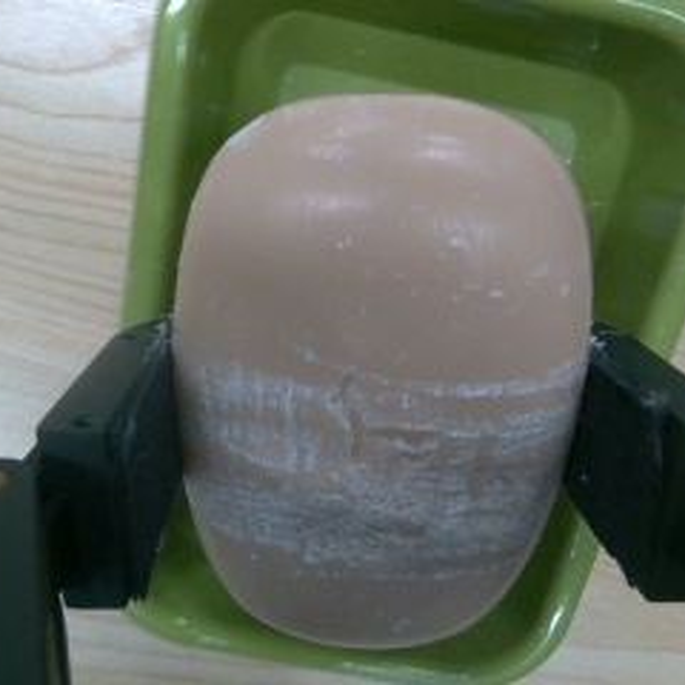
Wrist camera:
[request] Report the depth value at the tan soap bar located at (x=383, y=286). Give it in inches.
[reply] 2.7 in
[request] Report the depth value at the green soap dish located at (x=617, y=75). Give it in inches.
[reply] 4.2 in
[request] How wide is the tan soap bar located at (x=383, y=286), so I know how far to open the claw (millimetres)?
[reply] 53 mm
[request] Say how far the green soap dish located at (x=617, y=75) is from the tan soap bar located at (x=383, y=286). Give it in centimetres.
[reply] 7.1 cm
